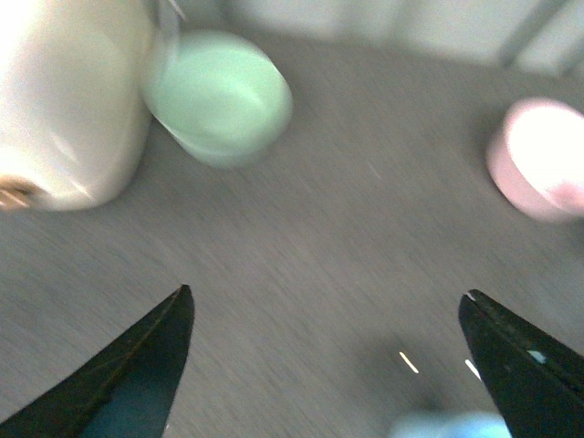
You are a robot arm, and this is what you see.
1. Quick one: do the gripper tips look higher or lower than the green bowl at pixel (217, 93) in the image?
lower
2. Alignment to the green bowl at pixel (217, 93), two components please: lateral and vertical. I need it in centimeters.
left by 8.0, up by 0.3
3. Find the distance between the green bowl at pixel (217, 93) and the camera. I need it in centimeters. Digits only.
35.0
